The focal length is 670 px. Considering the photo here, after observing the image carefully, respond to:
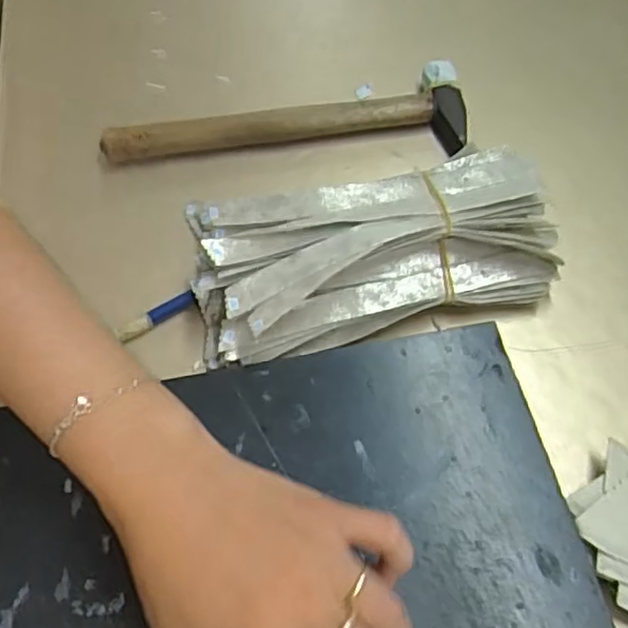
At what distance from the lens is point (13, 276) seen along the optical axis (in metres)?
0.28

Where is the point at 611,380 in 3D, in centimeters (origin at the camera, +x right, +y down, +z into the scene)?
(17.3, 3.9, 38.9)

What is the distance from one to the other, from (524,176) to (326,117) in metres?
0.15

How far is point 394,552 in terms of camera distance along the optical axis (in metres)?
0.28

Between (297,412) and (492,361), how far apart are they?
0.11m

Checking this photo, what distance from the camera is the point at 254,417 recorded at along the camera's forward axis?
348mm

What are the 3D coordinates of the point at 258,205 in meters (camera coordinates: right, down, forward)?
(-0.033, -0.065, 0.401)

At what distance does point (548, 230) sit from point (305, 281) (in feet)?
0.50

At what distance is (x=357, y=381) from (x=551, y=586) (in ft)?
0.44

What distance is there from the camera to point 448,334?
374 millimetres

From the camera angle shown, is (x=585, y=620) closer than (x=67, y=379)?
No

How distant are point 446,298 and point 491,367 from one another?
5.0cm

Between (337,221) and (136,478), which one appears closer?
(136,478)

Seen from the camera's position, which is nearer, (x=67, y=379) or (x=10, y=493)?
(x=67, y=379)

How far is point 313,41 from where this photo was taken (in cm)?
52.9

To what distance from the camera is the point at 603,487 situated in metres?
0.34

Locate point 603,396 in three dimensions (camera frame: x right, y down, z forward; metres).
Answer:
(0.166, 0.047, 0.384)

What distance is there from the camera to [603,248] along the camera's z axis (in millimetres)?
435

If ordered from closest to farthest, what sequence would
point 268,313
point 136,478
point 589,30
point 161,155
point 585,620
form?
point 136,478 → point 585,620 → point 268,313 → point 161,155 → point 589,30

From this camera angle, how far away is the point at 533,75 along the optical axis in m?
0.53

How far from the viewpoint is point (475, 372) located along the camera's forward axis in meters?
0.36

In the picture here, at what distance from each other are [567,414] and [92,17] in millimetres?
466

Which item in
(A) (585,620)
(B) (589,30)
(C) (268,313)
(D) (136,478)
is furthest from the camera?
(B) (589,30)
